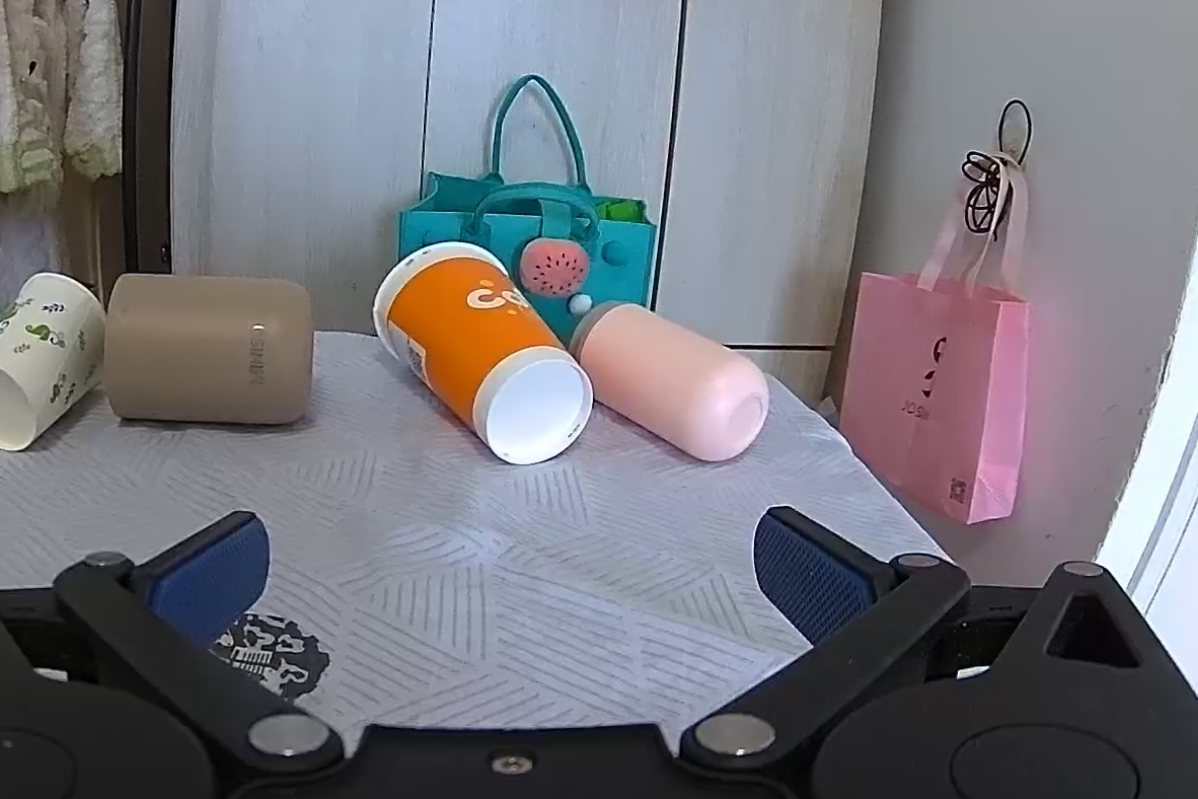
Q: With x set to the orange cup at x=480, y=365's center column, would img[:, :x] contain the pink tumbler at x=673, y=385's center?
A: no
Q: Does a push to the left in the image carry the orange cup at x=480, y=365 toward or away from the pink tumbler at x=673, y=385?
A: away from
